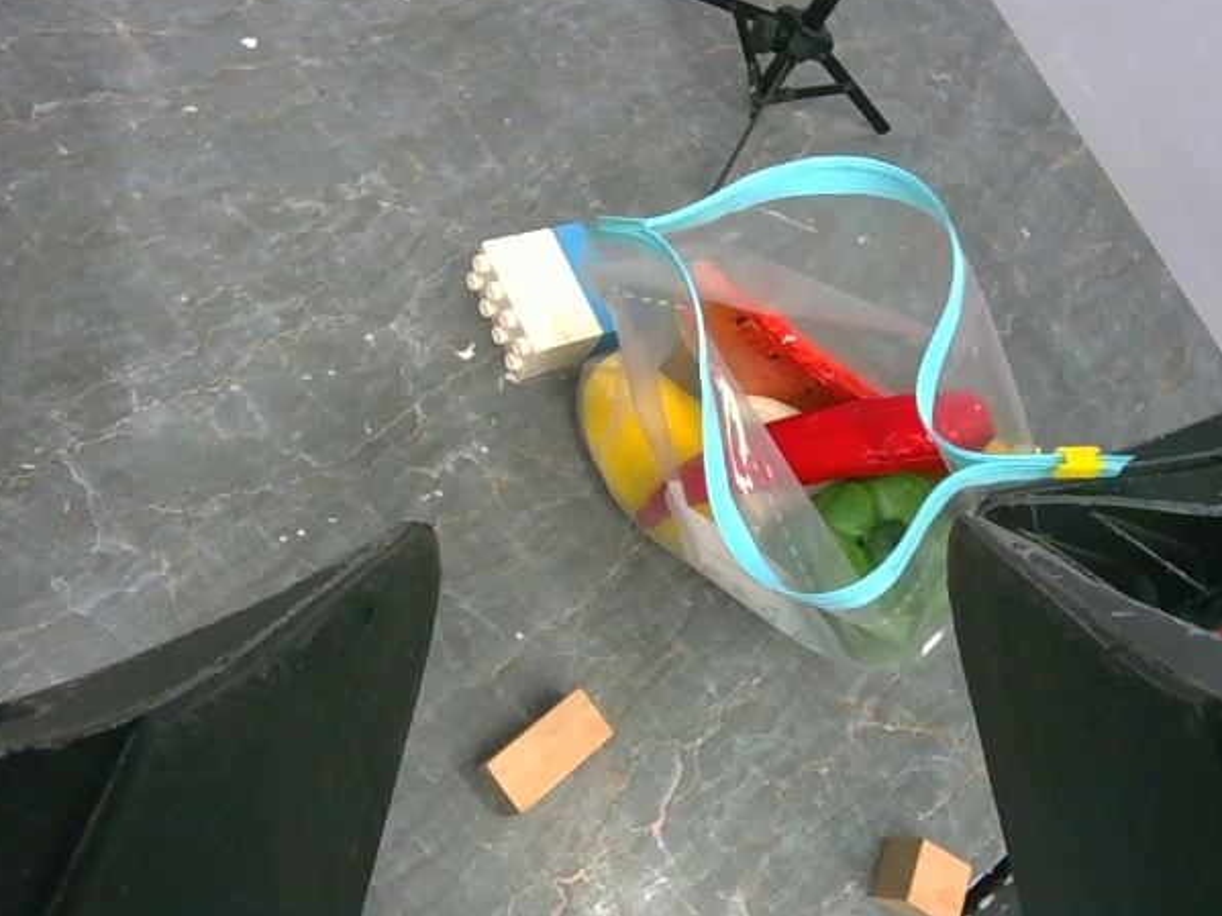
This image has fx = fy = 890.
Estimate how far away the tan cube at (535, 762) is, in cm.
35.2
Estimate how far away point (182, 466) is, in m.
0.365
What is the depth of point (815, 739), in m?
0.438
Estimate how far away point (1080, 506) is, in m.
0.292
